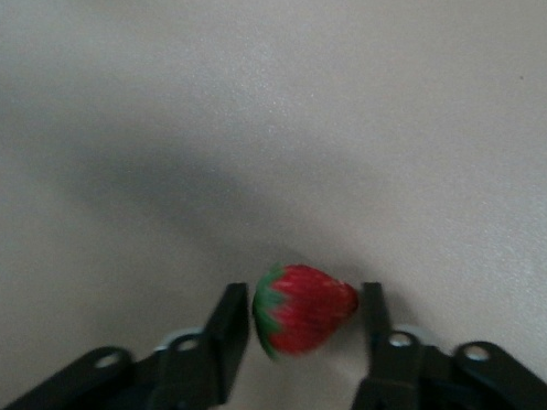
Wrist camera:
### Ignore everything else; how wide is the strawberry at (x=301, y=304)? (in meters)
0.031 m

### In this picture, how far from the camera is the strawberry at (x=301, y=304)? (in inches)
5.4 in

